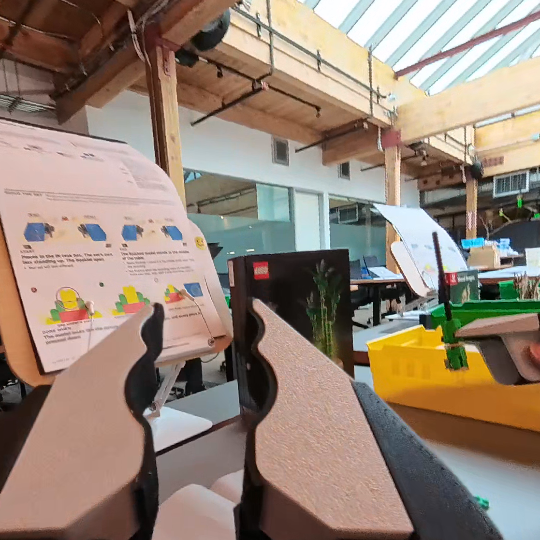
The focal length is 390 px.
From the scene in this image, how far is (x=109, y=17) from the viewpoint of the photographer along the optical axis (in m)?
3.84

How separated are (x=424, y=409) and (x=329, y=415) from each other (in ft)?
2.06

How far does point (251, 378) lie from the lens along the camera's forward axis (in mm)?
106

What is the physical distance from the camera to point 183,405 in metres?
0.69

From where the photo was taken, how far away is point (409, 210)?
1.84m

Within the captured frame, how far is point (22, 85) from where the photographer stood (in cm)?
431.1

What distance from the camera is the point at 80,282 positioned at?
469mm

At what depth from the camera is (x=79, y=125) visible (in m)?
4.41

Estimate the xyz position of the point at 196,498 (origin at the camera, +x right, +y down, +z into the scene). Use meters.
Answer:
(-0.072, 0.227, 0.342)

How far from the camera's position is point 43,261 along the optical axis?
17.51 inches

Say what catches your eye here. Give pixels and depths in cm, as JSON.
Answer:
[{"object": "stalk", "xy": [454, 347], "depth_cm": 39.5}]

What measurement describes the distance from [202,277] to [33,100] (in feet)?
16.27

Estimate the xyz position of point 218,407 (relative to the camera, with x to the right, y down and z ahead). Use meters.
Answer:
(-0.095, 0.254, 0.663)
